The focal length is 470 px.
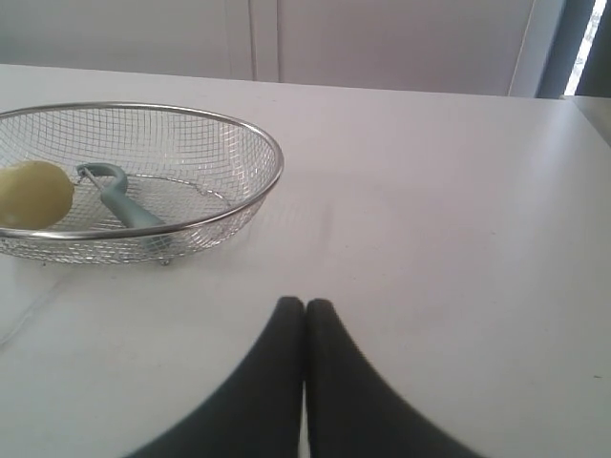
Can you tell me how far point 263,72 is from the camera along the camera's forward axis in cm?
97.6

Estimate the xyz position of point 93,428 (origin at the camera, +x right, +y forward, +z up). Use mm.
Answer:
(-118, 265, -123)

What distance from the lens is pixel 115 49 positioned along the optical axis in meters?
0.975

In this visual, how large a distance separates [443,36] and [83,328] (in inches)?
32.61

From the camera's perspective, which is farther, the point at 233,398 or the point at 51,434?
the point at 51,434

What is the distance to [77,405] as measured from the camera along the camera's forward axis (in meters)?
0.276

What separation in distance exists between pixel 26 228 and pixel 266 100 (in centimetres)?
38.3

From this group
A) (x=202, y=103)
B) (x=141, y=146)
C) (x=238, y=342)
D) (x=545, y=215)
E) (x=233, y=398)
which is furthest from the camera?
(x=202, y=103)

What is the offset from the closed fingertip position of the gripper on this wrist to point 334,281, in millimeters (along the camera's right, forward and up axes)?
(23, 244, -25)

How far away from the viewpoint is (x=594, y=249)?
39.7 centimetres

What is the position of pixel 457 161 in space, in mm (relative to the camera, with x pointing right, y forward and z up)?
(170, 524, 52)

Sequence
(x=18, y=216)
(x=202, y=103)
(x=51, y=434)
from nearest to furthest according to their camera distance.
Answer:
(x=51, y=434)
(x=18, y=216)
(x=202, y=103)

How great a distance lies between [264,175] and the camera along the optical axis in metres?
0.409

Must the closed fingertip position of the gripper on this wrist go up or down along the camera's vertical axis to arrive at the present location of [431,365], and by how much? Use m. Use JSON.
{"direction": "down", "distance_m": 0.068}

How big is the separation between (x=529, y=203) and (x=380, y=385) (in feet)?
1.404

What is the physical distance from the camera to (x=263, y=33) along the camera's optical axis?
93.1 cm

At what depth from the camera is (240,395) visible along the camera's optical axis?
7.4cm

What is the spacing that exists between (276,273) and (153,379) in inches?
4.72

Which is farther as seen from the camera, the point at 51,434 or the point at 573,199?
the point at 573,199

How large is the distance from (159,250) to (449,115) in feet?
1.464

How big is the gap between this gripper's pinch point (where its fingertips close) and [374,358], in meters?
0.201

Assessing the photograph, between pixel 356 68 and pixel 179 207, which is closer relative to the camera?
pixel 179 207

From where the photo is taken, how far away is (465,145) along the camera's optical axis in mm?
557

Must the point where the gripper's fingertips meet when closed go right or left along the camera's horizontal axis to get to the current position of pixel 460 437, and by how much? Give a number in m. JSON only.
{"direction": "right", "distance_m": 0.086}

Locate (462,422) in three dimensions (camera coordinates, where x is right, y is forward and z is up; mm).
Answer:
(89, 269, -121)

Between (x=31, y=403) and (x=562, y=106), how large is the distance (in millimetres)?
687

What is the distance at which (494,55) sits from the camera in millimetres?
924
